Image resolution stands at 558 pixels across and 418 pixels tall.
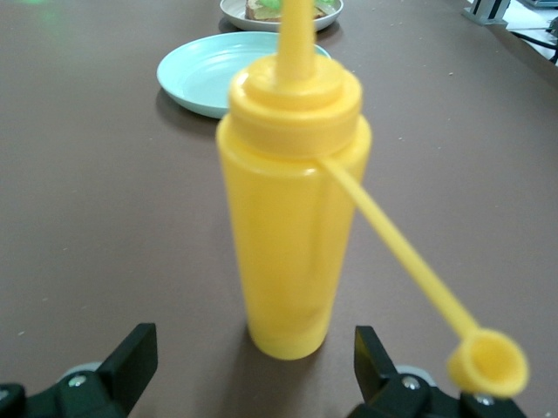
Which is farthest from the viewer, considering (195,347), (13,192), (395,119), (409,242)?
(395,119)

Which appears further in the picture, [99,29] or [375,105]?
[99,29]

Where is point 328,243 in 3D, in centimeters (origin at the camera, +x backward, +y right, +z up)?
(-11.1, 1.5, -1.1)

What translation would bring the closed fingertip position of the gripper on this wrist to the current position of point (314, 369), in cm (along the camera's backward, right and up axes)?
(-1.7, 2.9, -2.6)

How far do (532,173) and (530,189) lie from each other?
0.076 feet

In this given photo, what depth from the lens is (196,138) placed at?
1.074 feet

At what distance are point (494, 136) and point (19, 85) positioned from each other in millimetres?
538

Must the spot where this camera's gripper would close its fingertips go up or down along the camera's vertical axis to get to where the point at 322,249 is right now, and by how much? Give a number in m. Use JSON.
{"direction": "up", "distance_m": 0.047}

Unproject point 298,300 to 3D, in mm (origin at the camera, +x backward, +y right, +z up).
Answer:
(-134, 7, -36)

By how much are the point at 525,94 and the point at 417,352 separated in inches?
14.05

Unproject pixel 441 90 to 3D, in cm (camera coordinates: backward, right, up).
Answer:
(-39.2, 18.8, 14.1)

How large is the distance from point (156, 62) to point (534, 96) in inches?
18.40

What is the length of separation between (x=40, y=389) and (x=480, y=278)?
265 mm

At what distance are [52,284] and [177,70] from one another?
0.906 ft

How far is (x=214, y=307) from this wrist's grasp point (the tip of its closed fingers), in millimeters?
52

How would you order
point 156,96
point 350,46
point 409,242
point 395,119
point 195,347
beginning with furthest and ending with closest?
point 350,46 > point 156,96 > point 395,119 > point 409,242 > point 195,347

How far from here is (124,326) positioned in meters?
0.20

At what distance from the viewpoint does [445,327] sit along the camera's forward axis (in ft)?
0.64

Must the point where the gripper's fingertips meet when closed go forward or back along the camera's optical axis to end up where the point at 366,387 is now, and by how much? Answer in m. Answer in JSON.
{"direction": "back", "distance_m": 0.037}

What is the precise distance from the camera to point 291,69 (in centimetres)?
8.3

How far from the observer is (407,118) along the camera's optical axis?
0.35m

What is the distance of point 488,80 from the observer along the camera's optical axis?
410 millimetres

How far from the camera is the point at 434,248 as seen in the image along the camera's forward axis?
236 mm

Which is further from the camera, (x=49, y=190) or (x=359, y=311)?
(x=49, y=190)

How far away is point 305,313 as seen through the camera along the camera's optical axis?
0.14 m

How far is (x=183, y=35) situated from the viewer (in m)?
0.51

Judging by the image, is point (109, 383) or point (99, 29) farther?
point (99, 29)
